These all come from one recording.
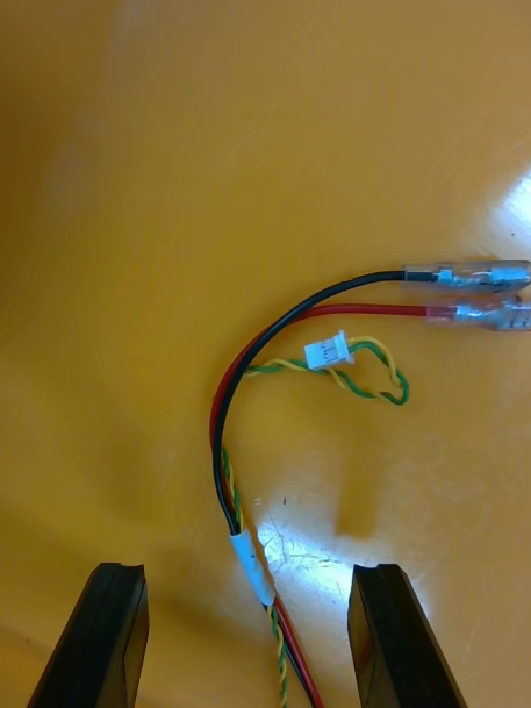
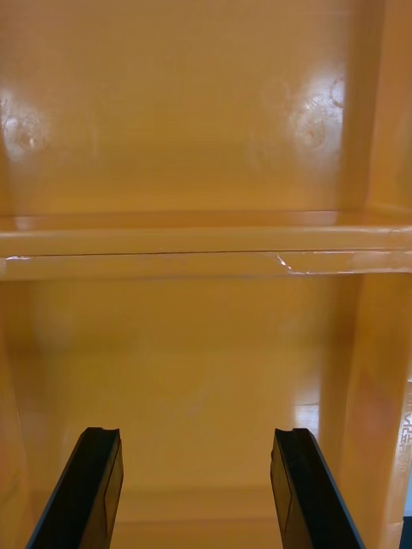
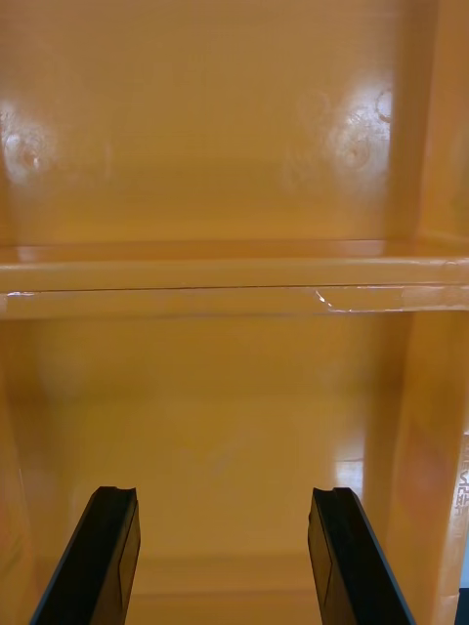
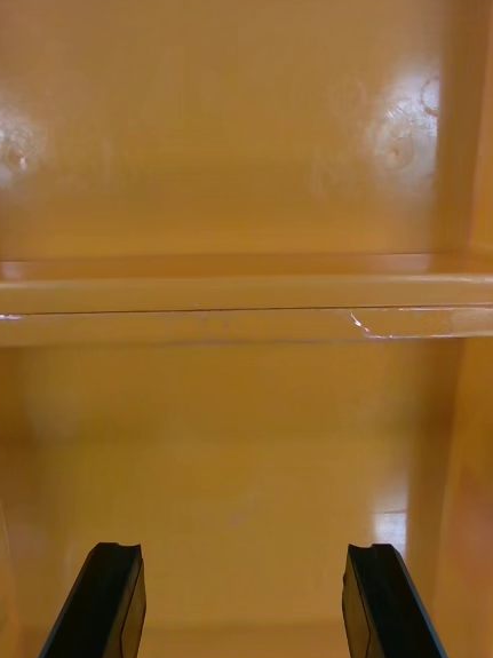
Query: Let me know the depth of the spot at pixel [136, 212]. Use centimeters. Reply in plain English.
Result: It's 25.6 cm away.
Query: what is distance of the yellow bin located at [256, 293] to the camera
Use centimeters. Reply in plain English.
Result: About 20.4 cm from the camera.
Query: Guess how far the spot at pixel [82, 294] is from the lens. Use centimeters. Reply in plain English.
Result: I'd say 20.3 cm.
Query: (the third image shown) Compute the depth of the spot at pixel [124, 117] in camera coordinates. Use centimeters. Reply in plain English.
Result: It's about 24.2 cm away.
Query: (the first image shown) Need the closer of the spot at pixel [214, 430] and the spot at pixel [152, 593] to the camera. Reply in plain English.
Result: The spot at pixel [214, 430] is closer to the camera.
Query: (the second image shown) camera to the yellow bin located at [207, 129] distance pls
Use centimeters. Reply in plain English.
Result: Estimated at 24.8 cm.
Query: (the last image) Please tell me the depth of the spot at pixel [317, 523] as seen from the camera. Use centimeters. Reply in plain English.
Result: Somewhere near 30.5 cm.
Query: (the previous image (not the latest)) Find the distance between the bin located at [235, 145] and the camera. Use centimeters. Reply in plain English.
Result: 24.8 cm, roughly.
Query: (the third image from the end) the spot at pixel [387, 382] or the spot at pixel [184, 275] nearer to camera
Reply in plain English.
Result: I'd say the spot at pixel [184, 275].
